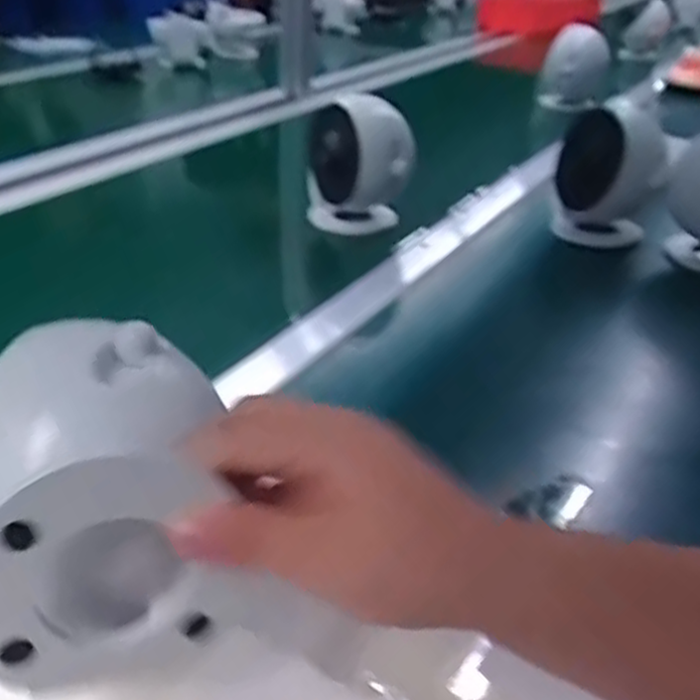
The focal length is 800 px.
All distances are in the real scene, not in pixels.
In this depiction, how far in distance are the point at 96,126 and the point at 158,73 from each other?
0.66 metres

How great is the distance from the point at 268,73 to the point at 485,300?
111.4cm

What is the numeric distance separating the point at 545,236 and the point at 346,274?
0.22m

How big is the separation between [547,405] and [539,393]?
1.9cm

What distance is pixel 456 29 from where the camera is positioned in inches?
97.32

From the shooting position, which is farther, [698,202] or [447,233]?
[447,233]

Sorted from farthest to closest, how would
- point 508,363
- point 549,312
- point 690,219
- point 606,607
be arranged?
point 690,219 > point 549,312 > point 508,363 > point 606,607

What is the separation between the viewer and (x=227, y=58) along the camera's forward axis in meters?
1.58

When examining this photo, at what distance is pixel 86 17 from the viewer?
2.20 meters

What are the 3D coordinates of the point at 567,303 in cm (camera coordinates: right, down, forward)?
(20.0, -4.3, 73.8)

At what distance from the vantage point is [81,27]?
2.22 meters

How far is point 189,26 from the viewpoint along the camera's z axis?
1.48 meters

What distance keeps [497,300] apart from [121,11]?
6.317ft

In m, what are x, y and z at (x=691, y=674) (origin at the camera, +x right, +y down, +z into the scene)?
(0.116, 0.110, 0.271)

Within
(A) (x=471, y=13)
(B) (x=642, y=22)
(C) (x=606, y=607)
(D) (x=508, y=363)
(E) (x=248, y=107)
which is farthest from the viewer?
(A) (x=471, y=13)

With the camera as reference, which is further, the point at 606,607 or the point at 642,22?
the point at 642,22

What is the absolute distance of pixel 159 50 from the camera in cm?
147.6

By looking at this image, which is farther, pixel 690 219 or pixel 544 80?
pixel 544 80

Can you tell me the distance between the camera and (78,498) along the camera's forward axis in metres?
0.25

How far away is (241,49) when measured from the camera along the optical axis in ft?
5.26

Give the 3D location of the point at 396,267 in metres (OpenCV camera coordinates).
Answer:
(0.049, -0.088, 0.854)

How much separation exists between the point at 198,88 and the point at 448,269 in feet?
3.51

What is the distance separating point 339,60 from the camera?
1924 mm
